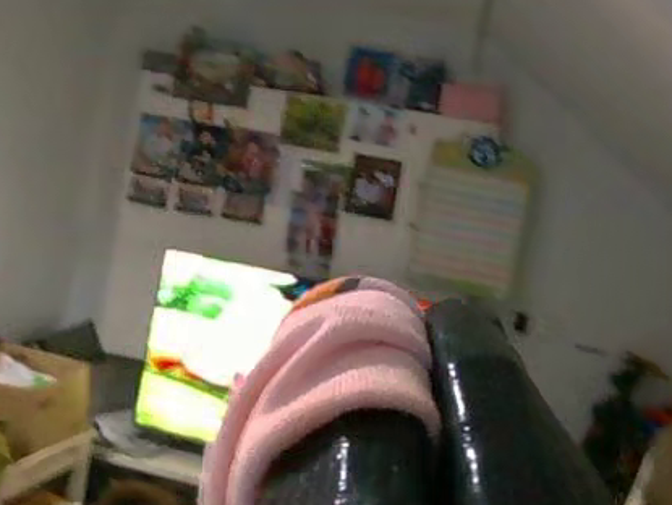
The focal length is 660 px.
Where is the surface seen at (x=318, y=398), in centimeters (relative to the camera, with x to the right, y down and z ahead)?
(-0.2, 1.4, 6.4)

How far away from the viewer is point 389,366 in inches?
2.73

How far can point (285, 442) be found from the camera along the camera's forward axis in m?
0.064

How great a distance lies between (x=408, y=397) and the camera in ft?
0.212

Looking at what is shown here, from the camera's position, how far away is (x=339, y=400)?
0.208ft

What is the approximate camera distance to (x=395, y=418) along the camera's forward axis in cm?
6.3

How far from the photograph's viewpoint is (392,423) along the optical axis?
63 mm

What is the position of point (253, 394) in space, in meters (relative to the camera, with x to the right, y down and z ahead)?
(-0.009, 0.016, 0.072)

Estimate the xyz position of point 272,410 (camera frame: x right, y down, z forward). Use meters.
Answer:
(-0.007, 0.016, 0.067)

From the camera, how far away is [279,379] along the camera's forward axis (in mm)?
71

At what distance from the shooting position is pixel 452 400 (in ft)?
0.219

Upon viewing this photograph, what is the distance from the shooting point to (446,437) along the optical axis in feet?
0.210
